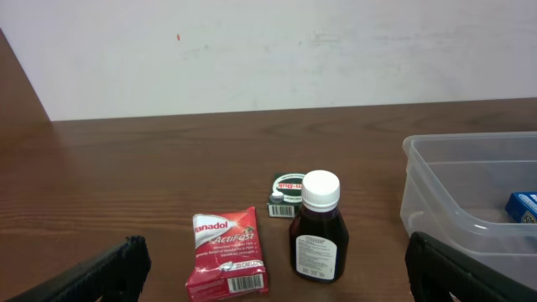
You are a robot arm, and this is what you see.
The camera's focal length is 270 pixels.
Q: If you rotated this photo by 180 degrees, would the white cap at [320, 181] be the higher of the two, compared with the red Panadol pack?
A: No
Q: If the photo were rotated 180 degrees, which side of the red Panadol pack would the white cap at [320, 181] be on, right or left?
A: Left
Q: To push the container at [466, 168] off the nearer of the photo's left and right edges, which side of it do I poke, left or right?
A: Left
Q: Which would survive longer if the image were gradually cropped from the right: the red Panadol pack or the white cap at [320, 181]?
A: The red Panadol pack
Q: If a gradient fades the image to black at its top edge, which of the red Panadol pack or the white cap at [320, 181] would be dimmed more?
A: The white cap
